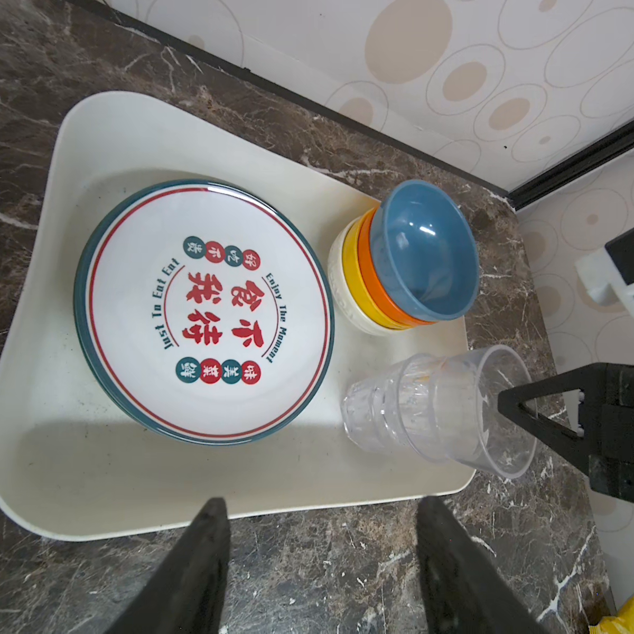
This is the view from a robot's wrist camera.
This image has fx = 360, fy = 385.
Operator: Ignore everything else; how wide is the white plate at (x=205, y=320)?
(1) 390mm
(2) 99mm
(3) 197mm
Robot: (3)
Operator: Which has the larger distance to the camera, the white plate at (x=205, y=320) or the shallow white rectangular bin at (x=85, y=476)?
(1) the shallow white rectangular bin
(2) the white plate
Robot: (2)
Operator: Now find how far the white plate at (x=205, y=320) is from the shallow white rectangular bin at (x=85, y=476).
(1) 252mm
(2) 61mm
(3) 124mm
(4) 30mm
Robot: (3)
